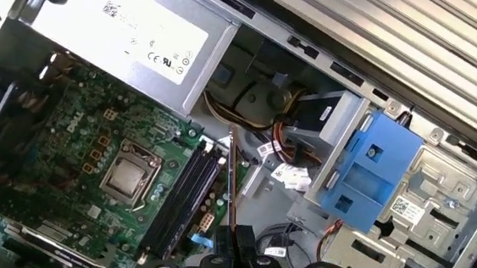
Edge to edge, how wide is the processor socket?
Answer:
5.0 cm
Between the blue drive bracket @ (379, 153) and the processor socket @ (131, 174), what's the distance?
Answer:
25.7 cm
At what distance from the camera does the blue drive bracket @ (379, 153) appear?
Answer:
24.5 cm
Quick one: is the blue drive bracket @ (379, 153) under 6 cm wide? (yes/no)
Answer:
yes
